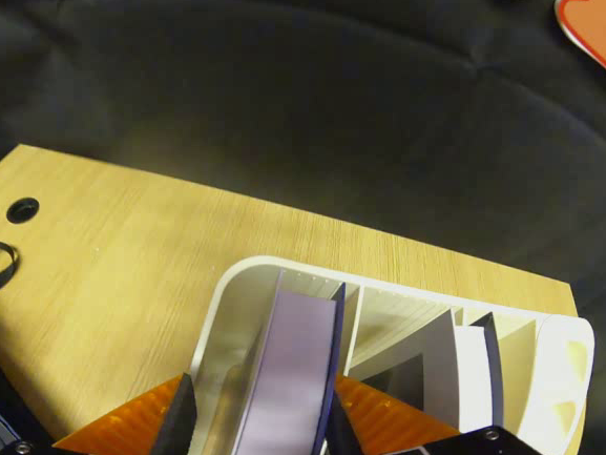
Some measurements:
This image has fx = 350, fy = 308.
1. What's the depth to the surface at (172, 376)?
around 0.287m
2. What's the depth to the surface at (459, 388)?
around 0.122m
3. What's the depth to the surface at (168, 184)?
around 0.459m
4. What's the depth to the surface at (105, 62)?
around 0.259m
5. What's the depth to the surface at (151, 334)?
around 0.310m
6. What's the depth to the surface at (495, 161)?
around 0.302m
